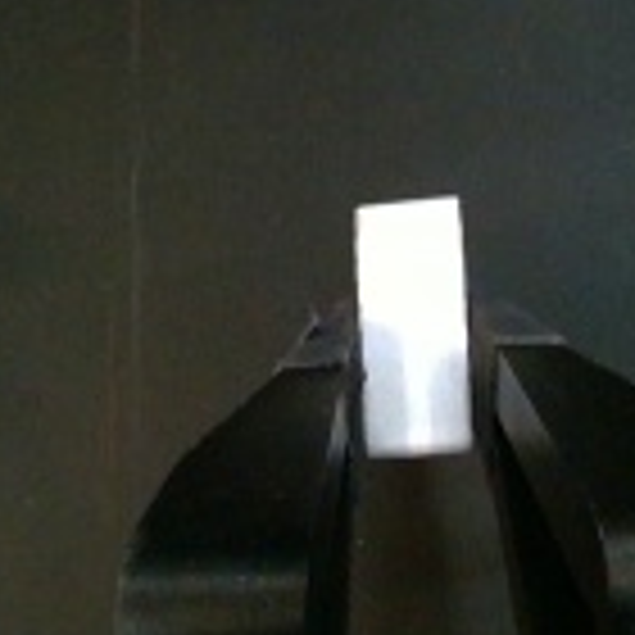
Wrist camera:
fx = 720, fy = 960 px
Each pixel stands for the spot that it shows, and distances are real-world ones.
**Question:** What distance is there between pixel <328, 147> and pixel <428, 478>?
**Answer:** roughly 11.0 centimetres

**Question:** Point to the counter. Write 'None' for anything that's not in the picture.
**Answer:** <120, 79>

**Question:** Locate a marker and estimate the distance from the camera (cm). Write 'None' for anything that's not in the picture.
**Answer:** None

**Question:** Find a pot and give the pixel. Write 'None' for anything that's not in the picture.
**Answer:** None

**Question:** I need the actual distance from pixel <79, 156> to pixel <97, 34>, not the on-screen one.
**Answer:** roughly 4.7 centimetres

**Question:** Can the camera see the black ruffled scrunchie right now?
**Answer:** nope

